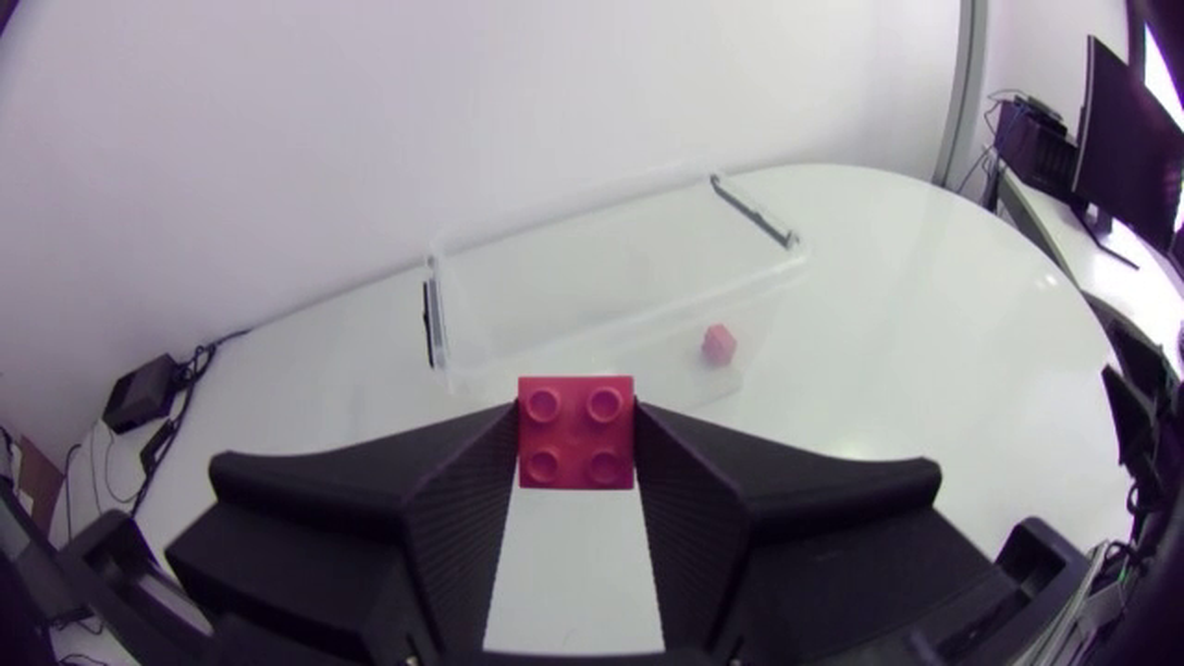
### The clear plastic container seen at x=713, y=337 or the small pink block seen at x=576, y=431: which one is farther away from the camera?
The clear plastic container is further.

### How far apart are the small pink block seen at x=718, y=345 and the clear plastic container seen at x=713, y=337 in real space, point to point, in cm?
Estimated: 1.7 cm.

